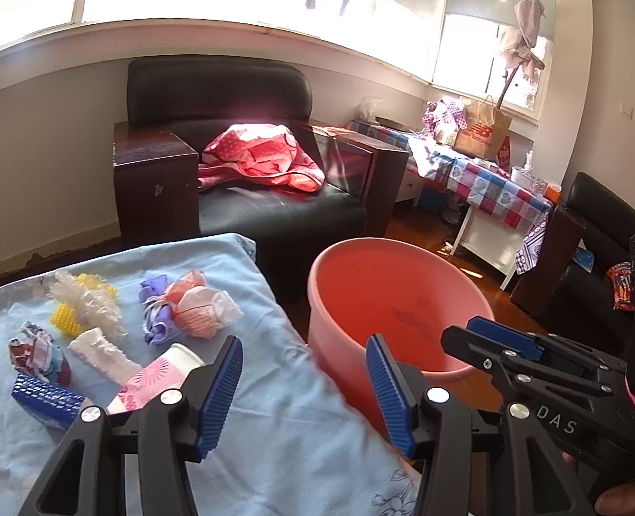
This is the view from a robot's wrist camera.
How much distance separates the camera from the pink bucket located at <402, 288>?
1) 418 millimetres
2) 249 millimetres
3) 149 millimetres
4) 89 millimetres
1) 418 millimetres

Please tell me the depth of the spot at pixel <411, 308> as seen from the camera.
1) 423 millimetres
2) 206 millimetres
1) 423 millimetres

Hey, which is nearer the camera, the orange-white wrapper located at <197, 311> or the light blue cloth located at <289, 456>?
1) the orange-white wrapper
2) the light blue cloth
2) the light blue cloth

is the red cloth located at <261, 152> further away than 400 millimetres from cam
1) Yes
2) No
1) Yes

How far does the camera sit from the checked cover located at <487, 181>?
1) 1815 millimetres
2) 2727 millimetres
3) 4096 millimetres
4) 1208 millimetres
4) 1208 millimetres

